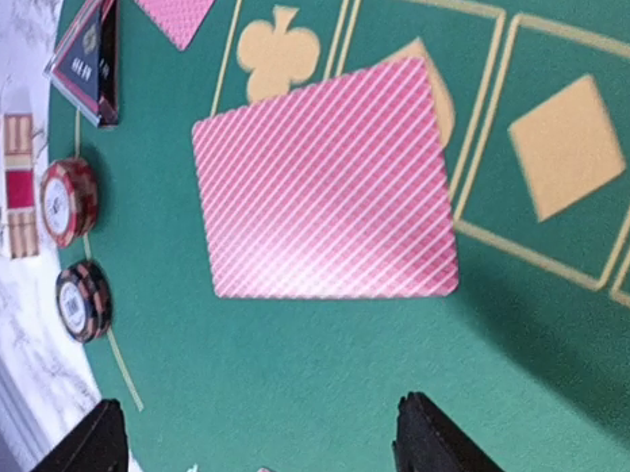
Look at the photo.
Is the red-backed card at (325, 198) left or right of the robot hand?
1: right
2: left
1: right
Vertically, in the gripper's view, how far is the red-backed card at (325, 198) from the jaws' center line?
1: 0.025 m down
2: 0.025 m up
2: 0.025 m up
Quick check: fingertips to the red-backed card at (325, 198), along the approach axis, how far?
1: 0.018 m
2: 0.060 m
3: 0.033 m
2: 0.060 m
